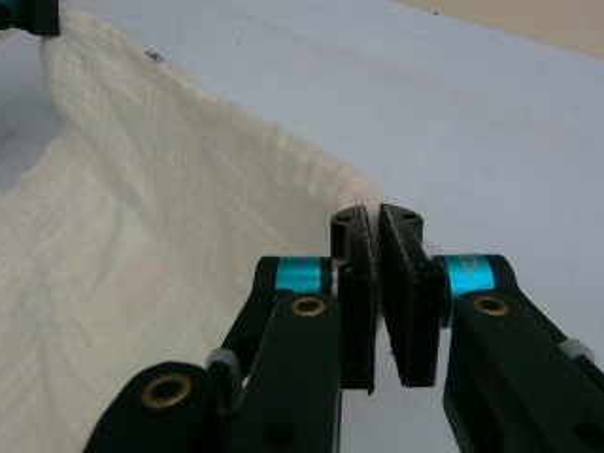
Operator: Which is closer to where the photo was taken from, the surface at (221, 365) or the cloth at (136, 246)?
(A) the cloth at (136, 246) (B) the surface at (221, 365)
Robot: (B) the surface at (221, 365)
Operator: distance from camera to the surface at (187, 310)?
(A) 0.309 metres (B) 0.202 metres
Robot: (B) 0.202 metres
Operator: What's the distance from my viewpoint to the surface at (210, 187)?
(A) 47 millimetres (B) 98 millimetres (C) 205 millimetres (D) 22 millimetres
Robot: (C) 205 millimetres
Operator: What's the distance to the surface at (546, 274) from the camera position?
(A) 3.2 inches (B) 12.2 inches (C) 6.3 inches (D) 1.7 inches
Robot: (C) 6.3 inches
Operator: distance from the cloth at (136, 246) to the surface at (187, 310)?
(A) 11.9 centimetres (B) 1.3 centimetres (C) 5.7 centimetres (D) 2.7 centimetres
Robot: (C) 5.7 centimetres
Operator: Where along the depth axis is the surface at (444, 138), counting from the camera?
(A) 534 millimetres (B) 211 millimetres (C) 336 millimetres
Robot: (B) 211 millimetres
